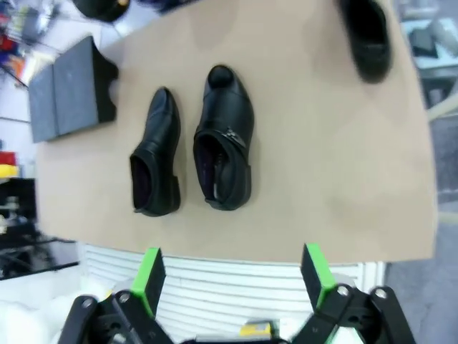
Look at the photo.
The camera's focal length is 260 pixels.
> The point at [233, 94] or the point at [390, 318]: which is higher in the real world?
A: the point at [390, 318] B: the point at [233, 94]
A
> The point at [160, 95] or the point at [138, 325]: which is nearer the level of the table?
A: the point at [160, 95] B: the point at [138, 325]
A
